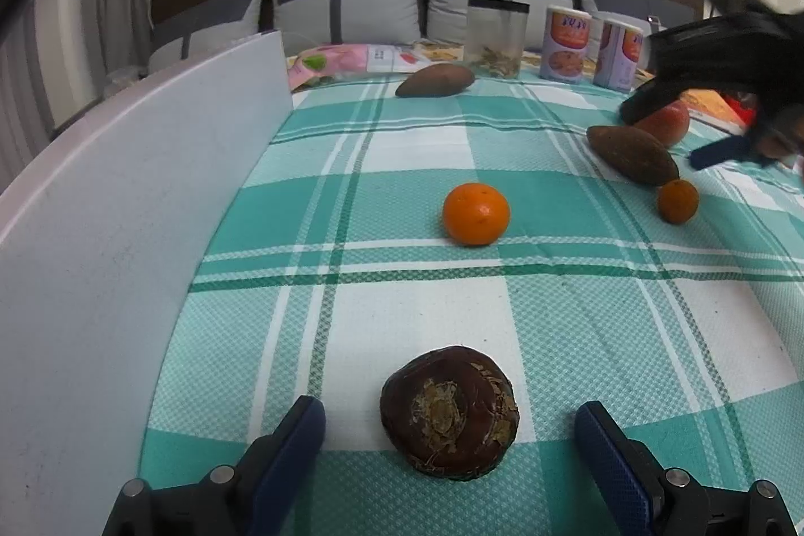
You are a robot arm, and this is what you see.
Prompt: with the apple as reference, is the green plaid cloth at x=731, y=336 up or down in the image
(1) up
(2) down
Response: (2) down

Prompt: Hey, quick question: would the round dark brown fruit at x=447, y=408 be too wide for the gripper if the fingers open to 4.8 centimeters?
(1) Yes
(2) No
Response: (2) No

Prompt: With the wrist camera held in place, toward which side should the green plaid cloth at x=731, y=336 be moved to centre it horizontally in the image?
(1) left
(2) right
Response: (1) left

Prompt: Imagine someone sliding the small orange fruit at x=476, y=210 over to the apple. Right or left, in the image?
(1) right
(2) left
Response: (1) right

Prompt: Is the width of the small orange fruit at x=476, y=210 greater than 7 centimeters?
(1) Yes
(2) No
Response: (2) No

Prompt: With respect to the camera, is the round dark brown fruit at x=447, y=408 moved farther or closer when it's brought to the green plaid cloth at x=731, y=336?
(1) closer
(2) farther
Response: (2) farther

